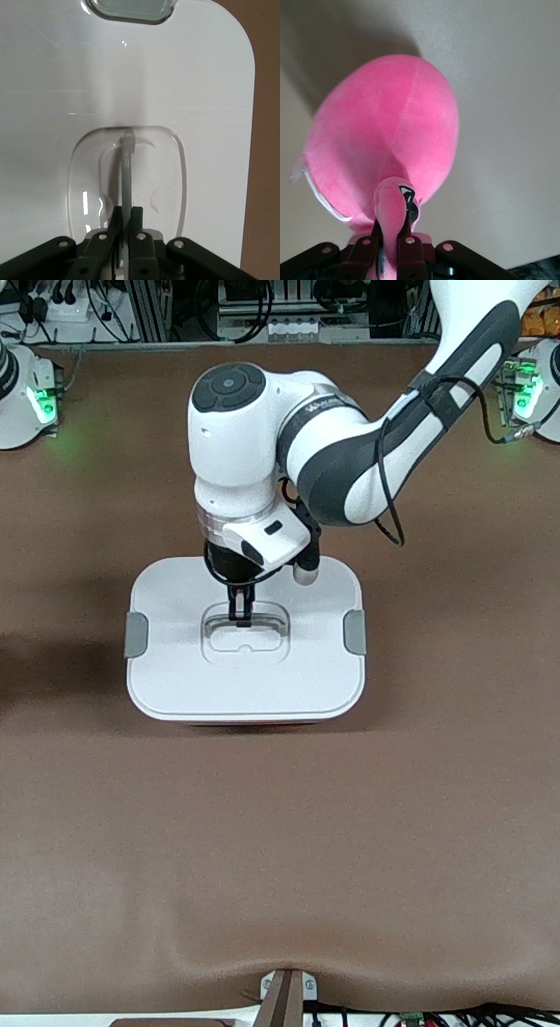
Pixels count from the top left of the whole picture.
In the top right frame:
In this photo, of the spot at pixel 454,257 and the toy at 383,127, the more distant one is the toy at 383,127.
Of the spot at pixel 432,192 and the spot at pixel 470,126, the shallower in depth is the spot at pixel 432,192.
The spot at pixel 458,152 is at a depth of 40.5 centimeters.
